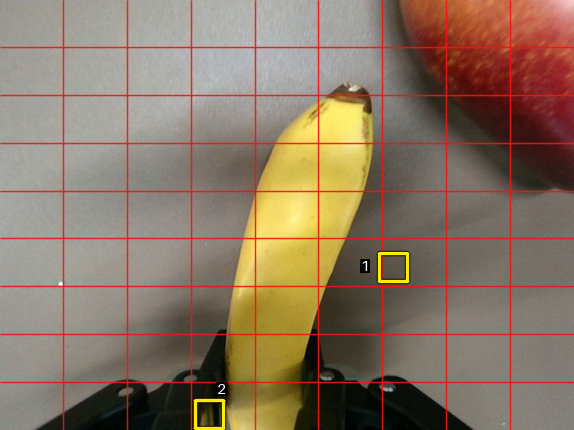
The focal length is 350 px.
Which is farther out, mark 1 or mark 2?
mark 1
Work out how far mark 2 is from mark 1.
9.6 centimetres
